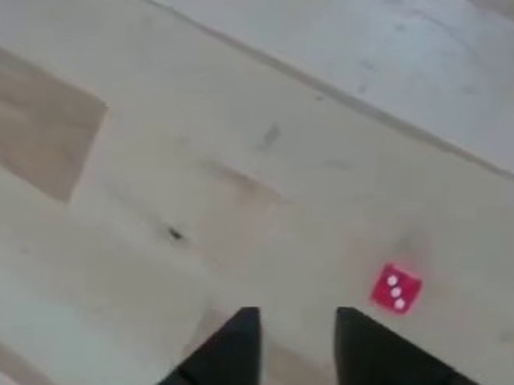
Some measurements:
camera to the small red die at (x=397, y=287) distance pls
(1) 0.102 m
(2) 0.173 m
(3) 0.036 m
(4) 0.061 m
=> 2
How far do I need to slide sideways to line up with the small red die at (x=397, y=287)?
(1) left 0.039 m
(2) right 0.039 m
=> 2
